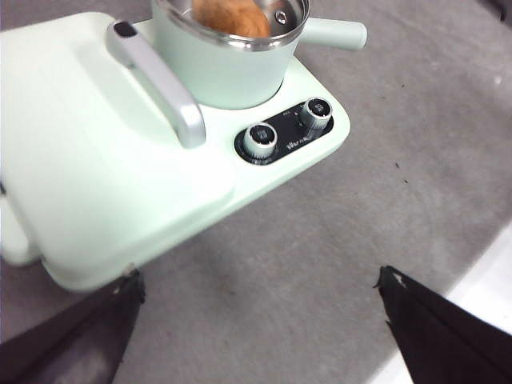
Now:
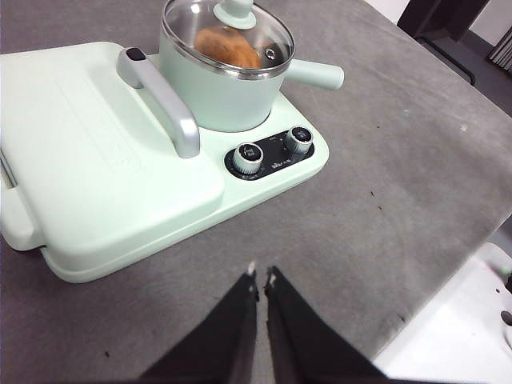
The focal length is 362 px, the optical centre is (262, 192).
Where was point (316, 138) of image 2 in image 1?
[336, 111]
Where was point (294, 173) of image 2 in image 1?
[311, 152]
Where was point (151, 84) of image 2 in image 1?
[146, 66]
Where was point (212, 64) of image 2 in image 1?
[213, 36]
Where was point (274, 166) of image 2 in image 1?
[289, 146]
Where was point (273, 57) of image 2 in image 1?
[284, 20]
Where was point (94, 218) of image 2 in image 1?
[94, 227]
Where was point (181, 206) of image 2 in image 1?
[188, 205]
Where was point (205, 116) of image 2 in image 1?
[208, 93]
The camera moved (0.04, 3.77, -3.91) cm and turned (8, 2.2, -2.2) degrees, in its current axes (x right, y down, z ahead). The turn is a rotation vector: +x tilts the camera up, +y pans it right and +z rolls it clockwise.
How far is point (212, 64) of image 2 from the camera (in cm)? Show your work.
Match in image 1: (213, 36)
Lens distortion: small
Without the rotation = (213, 36) rotated by (-8, -2.2, 2.2) degrees = (206, 90)
Disparity in y = 90 - 64 = 26 px
Pixels from centre = 90 - 192 = -102 px
Depth = (focal length × move down - pixels from centre × move ahead) / disparity = (362 × 3.77 - (-102) × (-3.91)) / 26 = (1364.74 - 398.82) / 26 = 965.92 / 26 = 37.2 cm
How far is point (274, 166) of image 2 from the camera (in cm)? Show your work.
Match in image 1: (289, 146)
Lens distortion: small
Without the rotation = (289, 146) rotated by (-8, -2.2, 2.2) degrees = (276, 198)
Disparity in y = 198 - 166 = 32 px
Pixels from centre = 198 - 192 = 6 px
Depth = (focal length × move down - pixels from centre × move ahead) / disparity = (362 × 3.77 - 6 × (-3.91)) / 32 = (1364.74 - (-23.46)) / 32 = 1388.2 / 32 = 43.4 cm
